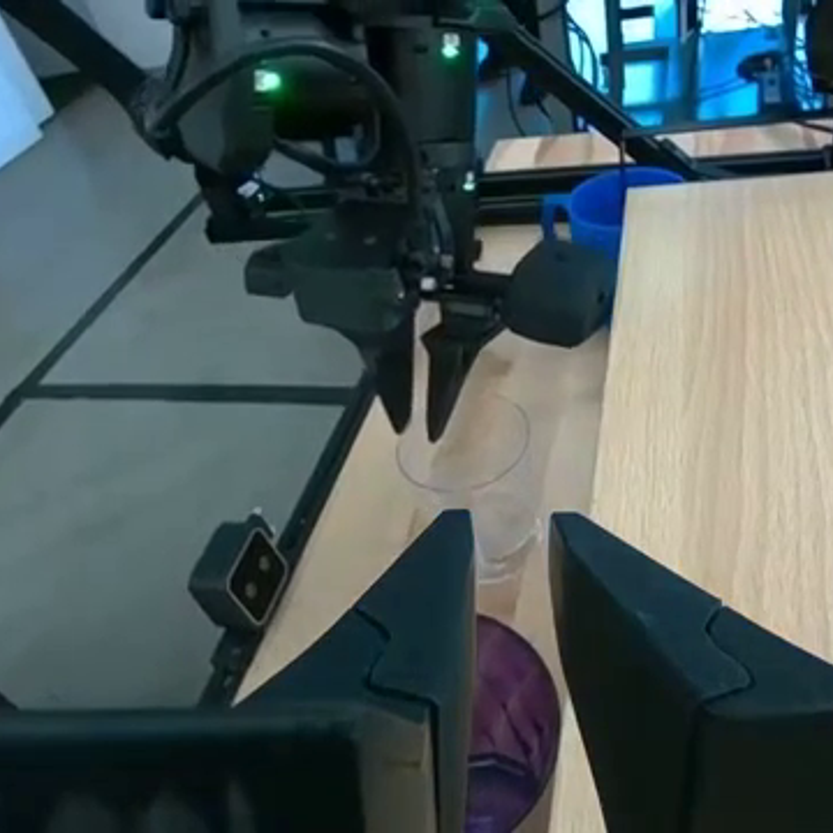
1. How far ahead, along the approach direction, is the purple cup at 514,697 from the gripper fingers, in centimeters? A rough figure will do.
12 centimeters.
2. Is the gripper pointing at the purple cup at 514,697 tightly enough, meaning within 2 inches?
No.
